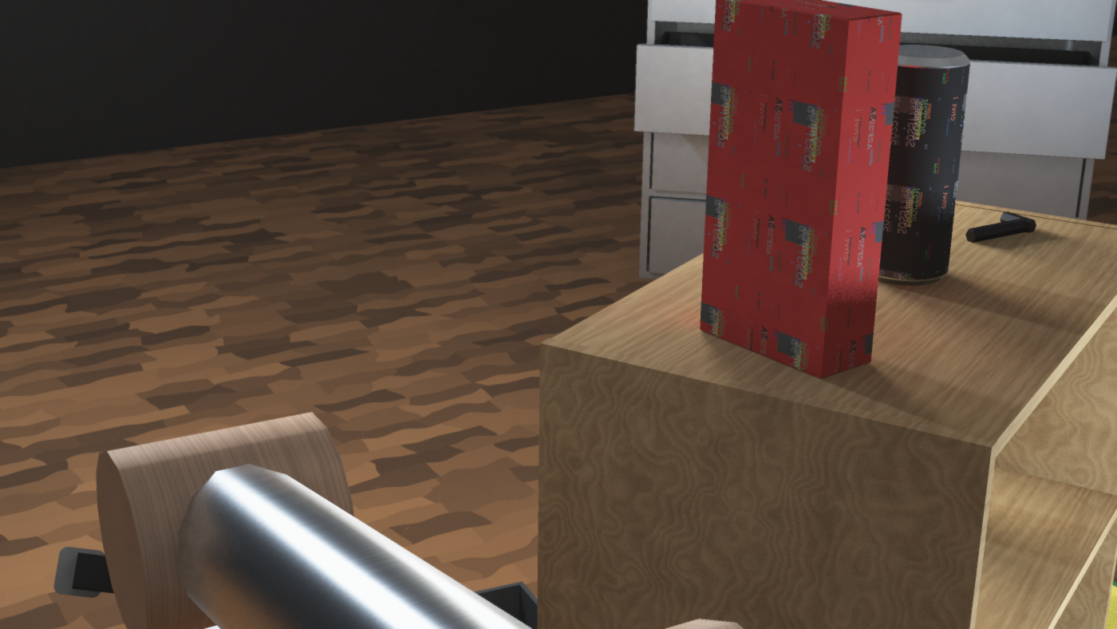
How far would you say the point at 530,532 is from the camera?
1.815 meters

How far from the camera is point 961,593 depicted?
70.1 cm

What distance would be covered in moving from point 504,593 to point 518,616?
0.035m

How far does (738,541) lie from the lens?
75.8cm

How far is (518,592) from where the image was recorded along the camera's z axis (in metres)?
1.564

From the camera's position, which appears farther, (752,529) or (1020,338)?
(1020,338)

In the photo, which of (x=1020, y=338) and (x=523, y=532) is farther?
(x=523, y=532)

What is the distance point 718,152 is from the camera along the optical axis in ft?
2.530

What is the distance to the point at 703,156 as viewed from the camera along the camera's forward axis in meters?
2.630

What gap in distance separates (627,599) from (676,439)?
10.3 centimetres

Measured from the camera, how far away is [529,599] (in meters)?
1.541

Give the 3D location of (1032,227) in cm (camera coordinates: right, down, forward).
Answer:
(31.3, -5.7, 99.5)

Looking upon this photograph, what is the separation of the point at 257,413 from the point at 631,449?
4.730 ft

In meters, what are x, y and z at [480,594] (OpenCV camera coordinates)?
(-0.080, 0.287, 1.545)

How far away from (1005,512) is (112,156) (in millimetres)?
2902

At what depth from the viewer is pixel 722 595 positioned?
77.2cm

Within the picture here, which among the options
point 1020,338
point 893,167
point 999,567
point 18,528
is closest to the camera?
point 1020,338
